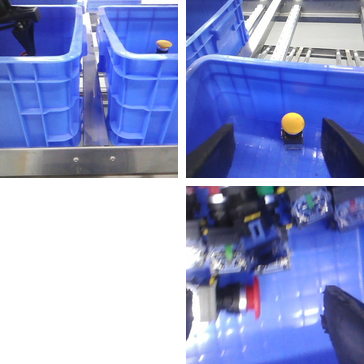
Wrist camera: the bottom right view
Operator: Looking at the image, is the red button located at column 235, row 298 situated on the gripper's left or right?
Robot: left
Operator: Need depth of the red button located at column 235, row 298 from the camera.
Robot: 18.6 centimeters
